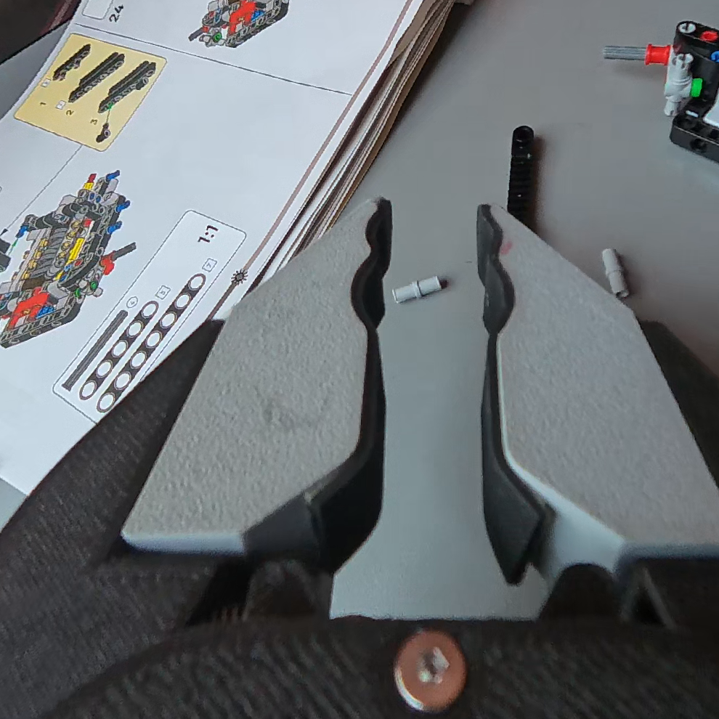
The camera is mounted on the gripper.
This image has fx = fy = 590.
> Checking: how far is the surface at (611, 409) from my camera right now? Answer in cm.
7.7 centimetres
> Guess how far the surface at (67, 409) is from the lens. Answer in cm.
21.9 centimetres
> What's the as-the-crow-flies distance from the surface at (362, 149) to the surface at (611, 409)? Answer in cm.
17.3 centimetres
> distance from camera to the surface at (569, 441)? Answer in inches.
2.9 inches
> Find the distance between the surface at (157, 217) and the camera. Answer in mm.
240 millimetres
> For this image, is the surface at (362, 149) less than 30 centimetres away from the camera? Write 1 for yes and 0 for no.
1
